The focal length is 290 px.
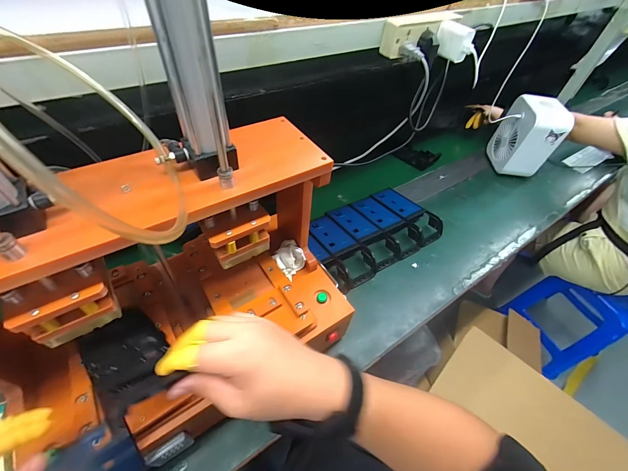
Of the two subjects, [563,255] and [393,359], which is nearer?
[393,359]

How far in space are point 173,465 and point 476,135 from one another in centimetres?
139.1

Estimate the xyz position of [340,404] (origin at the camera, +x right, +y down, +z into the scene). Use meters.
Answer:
(0.024, 0.149, 0.256)

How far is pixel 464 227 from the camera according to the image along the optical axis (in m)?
0.826

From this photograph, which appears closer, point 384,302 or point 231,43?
point 231,43

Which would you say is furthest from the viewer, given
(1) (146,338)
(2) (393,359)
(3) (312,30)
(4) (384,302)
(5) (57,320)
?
(2) (393,359)

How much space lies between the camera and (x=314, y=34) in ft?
1.406

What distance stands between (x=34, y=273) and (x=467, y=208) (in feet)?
3.208

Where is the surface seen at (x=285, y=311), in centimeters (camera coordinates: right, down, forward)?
(-4.3, 11.4, 43.3)

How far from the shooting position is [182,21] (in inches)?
8.69

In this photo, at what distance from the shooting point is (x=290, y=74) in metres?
1.391

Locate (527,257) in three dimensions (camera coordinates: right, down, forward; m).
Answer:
(1.012, 0.106, 1.375)

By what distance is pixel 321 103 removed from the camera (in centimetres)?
153.2

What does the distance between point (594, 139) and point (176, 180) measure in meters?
1.445

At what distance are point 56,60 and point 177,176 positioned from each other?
0.159 metres

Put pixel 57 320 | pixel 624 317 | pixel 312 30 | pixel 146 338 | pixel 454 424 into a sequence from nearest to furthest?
1. pixel 57 320
2. pixel 454 424
3. pixel 146 338
4. pixel 312 30
5. pixel 624 317

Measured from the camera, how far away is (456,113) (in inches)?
46.55

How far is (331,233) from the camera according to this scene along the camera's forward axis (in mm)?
727

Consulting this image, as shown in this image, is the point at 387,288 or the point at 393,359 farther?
the point at 393,359

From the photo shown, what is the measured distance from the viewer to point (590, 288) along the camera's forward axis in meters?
1.162

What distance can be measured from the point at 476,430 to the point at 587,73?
1710 millimetres

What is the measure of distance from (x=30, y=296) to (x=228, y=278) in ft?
0.773

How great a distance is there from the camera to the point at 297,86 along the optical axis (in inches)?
56.90
